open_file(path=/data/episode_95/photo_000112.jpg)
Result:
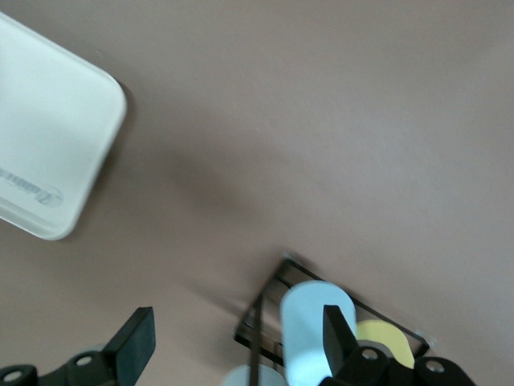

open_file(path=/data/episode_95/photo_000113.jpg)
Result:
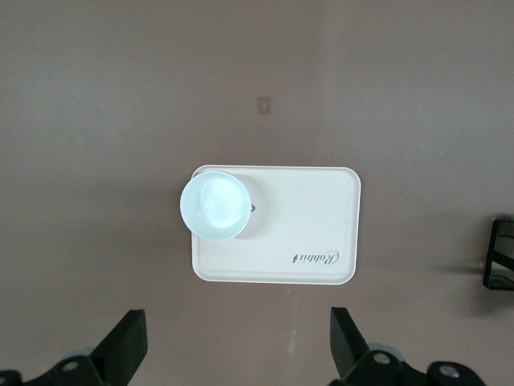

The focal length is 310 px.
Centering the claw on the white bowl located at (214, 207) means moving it 2.8 inches left and 0.3 inches up.
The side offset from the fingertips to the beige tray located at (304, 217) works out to 3.7 inches right.
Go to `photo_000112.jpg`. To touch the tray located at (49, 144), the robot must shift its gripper 9.6 inches left, 4.2 inches up and 8.6 inches forward.
